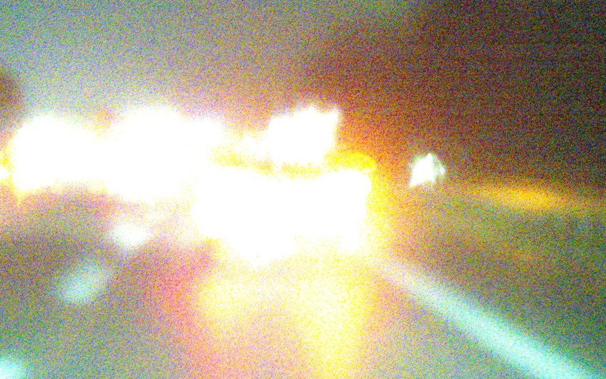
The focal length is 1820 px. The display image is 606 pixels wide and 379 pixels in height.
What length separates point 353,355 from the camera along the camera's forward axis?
1345 centimetres

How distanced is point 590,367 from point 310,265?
27.8 ft

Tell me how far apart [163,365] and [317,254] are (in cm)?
851

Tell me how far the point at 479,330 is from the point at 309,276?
16.9 feet

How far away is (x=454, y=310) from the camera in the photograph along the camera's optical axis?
17.7 metres

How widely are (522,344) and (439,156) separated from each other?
3599 cm

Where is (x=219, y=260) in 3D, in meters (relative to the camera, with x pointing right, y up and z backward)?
(-0.97, -0.82, -21.02)

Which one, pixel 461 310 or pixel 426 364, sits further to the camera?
pixel 461 310

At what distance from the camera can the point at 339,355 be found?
13392mm

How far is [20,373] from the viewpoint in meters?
12.4

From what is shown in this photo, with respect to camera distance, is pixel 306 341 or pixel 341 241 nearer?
pixel 306 341

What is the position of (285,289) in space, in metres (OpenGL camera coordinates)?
(-0.20, -1.13, -20.78)

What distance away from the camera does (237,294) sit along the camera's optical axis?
20.9 metres

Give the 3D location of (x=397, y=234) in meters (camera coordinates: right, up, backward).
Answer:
(1.10, -0.52, -21.18)

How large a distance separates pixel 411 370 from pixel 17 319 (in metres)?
4.44

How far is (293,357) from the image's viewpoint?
13341mm

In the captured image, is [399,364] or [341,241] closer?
[399,364]

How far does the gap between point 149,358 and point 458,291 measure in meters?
7.11

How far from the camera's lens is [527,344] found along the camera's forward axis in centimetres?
1445

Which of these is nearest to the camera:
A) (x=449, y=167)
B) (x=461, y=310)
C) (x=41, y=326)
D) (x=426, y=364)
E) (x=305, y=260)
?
(x=426, y=364)

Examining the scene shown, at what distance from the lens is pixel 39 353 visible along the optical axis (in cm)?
1352

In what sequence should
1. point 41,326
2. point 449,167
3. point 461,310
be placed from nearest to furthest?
point 41,326 → point 461,310 → point 449,167

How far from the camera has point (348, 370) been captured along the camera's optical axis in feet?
40.1
